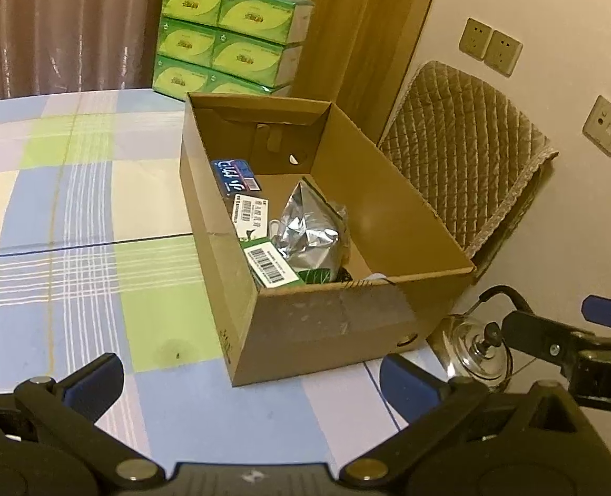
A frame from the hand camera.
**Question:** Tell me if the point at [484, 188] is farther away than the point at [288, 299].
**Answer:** yes

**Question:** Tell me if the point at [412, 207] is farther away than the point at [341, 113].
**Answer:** no

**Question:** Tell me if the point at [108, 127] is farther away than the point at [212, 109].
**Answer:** yes

